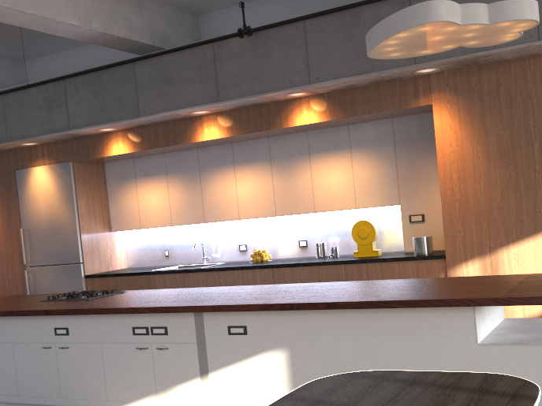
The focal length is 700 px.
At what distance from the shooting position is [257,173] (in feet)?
26.2

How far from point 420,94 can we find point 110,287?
4301mm

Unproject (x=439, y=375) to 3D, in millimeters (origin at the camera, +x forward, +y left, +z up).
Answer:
(2450, -601, -614)

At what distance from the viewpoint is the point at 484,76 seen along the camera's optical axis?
6207 millimetres

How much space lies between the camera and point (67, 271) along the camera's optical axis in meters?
8.63

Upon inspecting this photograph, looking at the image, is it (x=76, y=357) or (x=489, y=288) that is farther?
(x=76, y=357)

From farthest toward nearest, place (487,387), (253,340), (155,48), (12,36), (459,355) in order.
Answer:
(12,36)
(155,48)
(253,340)
(459,355)
(487,387)

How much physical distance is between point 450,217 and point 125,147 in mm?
3885

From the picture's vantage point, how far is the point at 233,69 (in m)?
6.88

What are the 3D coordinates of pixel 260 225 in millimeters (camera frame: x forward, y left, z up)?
(8261, 121, -273)

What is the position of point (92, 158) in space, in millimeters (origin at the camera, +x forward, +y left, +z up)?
(8452, 2139, 526)

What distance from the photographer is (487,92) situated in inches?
244

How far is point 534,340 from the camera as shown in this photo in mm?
4156

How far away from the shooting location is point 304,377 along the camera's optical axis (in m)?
4.80

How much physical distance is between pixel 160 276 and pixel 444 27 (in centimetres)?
466

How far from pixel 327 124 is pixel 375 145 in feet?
1.80

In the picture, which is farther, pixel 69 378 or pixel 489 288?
pixel 69 378

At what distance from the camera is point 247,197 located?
8.06 meters

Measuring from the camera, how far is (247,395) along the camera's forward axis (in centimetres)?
503

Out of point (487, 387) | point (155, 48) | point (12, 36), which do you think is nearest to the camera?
point (487, 387)

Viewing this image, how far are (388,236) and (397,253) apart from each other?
1.22 ft

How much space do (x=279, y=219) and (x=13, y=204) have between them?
3.58 meters

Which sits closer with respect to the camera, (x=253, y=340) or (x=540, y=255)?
(x=253, y=340)
